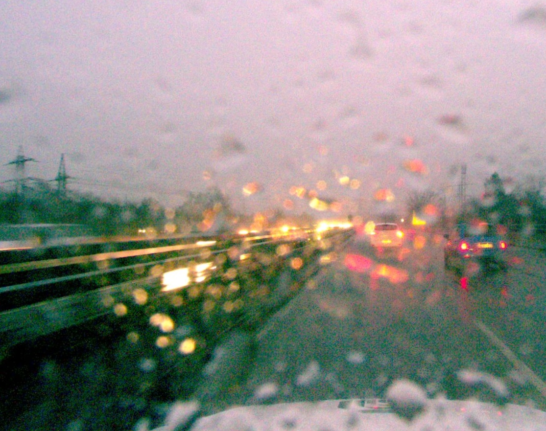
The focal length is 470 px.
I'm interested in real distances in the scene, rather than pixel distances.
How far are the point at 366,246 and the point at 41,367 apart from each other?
66.1ft

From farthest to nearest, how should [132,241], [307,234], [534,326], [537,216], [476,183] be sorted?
[307,234] > [476,183] > [537,216] > [132,241] > [534,326]

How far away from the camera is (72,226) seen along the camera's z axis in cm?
1802

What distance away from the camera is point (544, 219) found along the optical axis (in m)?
12.2

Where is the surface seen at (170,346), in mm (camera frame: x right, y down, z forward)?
(-1137, 1526, 5944)

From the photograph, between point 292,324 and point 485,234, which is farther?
point 485,234

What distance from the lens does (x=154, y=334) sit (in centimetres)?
652

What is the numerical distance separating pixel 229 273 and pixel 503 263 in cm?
805

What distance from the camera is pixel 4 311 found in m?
4.19

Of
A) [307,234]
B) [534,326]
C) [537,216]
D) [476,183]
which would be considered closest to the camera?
[534,326]

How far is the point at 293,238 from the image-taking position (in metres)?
24.4

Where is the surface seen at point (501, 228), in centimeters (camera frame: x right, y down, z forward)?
(657, 37, 1264)

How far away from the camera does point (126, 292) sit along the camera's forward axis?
29.0 ft

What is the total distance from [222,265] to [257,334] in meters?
2.97

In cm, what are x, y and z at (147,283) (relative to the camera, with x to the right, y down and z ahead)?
(-156, 89, 668)

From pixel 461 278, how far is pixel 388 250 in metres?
10.1

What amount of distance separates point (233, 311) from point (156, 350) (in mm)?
2240

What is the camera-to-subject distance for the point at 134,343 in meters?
5.98

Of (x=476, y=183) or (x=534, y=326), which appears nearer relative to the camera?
(x=534, y=326)

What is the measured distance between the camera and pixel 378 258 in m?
22.8

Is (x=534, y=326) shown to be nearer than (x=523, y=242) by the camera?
Yes

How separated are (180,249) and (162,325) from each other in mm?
4837

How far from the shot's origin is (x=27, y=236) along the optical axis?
54.1ft
